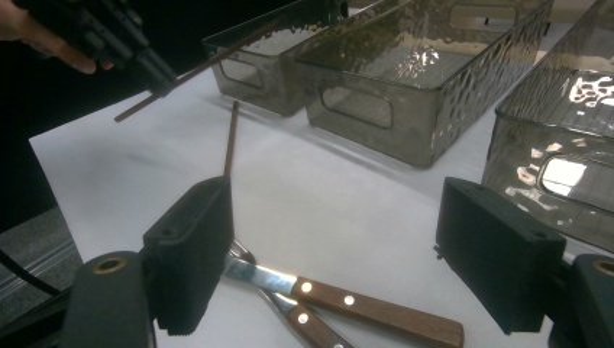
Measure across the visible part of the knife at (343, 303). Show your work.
Actual span: about 1.3 cm
Endpoints: (340, 313), (348, 291)
Span in pixels = sqrt((348 - 340)^2 + (313 - 291)^2) = 23 px
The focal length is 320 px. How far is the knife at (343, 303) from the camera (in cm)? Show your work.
Depth = focal length * actual span / span in pixels = 320 * 1.3 / 23 = 18.1 cm
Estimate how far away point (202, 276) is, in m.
0.07
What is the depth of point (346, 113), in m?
0.30
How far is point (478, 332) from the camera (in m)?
0.17
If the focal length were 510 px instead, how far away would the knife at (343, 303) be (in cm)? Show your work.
Depth = focal length * actual span / span in pixels = 510 * 1.3 / 23 = 28.8 cm
